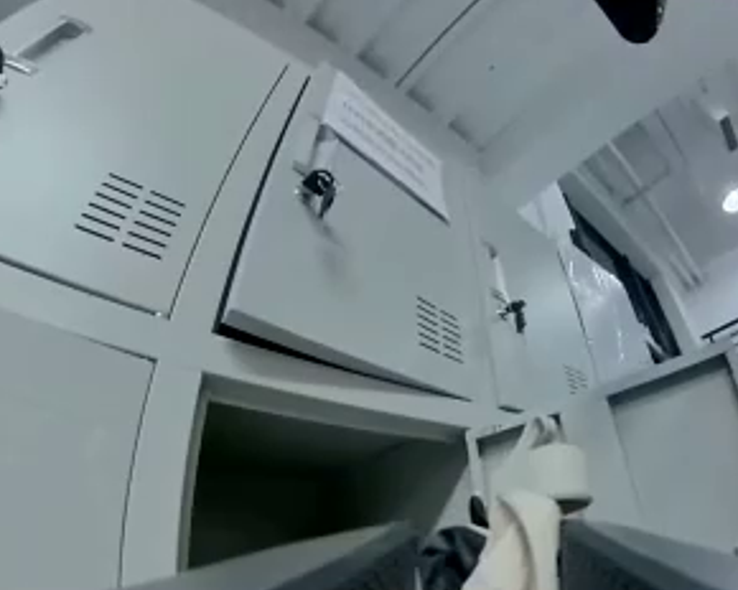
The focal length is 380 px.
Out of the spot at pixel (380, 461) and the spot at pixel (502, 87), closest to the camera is the spot at pixel (380, 461).
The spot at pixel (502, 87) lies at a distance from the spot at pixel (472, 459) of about 156.2 centimetres.
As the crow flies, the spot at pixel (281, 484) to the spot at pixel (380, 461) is 20.3 centimetres.
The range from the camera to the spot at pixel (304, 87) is 49.6 centimetres.
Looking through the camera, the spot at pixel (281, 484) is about 60.0 centimetres away.
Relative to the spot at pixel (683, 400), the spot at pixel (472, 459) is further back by 12.1 centimetres.
